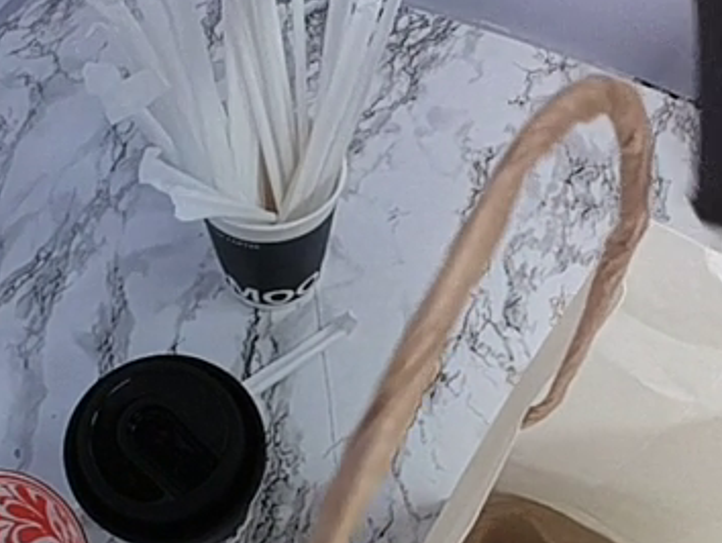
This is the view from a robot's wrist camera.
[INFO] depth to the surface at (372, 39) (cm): 33.5
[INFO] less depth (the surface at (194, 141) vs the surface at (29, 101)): surface at (194, 141)
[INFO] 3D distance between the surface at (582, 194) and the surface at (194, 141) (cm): 32.8
